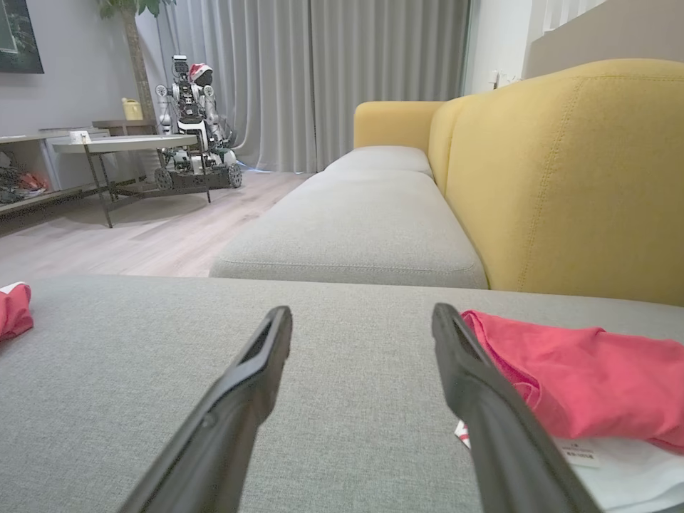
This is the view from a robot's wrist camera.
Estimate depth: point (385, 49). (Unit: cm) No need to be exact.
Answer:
about 339 cm
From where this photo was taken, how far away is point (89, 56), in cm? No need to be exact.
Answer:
about 285 cm
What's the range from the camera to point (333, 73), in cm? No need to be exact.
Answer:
about 355 cm
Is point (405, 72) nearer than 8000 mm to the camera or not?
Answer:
yes
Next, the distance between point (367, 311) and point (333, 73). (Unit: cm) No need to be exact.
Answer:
about 364 cm
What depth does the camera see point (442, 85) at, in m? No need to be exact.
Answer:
about 3.40 m
